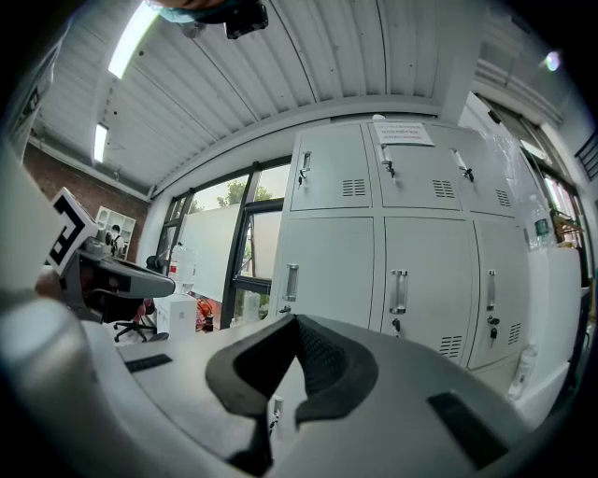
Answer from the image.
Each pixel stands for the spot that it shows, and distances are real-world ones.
how far is it the spot at pixel (235,208) to the spot at pixel (420,289)
Tell me briefly.
Answer: Around 1.85 m.
how far is it the spot at pixel (407,153) to the spot at pixel (267,119)
Tell me briefly.
Answer: Around 1.60 m.
how far is it the spot at pixel (367,156) to the spot at pixel (229,147)
Tell me briefly.
Answer: Around 1.83 m.
Tell me the distance from the viewpoint to the spot at pixel (267,119). Tell me briefly.
Answer: Close to 1.28 m.
Could you check which is nearer to the camera, the spot at pixel (229,147) or the spot at pixel (420,289)? Tell me briefly.
Answer: That would be the spot at pixel (420,289).
Please report the distance between the lens and the spot at pixel (407,153). Tell me briefly.
Answer: Roughly 0.37 m from the viewpoint.
